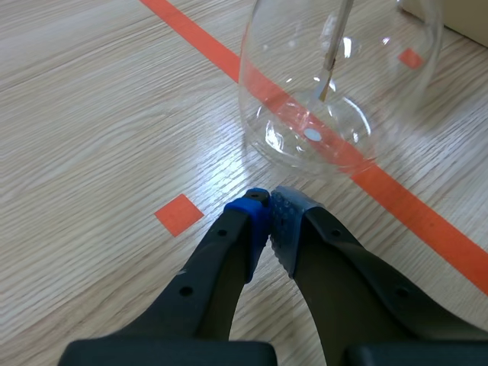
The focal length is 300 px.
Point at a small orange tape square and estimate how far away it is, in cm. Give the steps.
Pixel: (181, 214)
Edges: (164, 225), (193, 204)
Size in the image = √((193 - 164)² + (225 - 204)²) = 36 px
Actual size ≈ 1.9 cm
Distance = focal length × actual size / size in the image = 300 × 1.9 / 36 = 15.8 cm
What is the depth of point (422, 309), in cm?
6.1
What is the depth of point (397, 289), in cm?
6.7
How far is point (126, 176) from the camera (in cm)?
17.9
